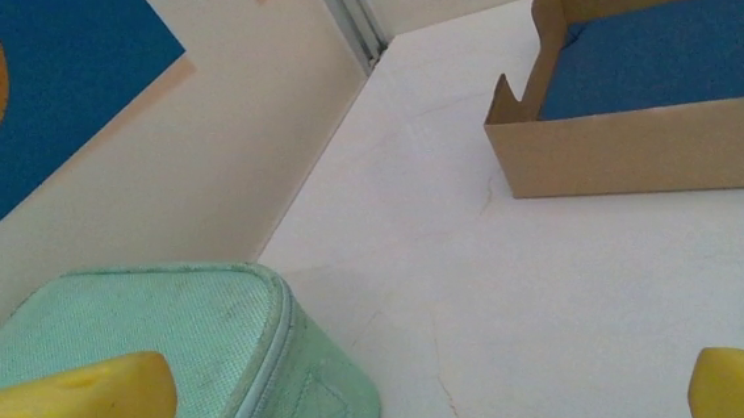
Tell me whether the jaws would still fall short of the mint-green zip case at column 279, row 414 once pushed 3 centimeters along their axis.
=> Yes
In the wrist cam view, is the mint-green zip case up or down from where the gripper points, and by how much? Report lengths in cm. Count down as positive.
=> 8.5
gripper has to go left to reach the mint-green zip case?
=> Yes
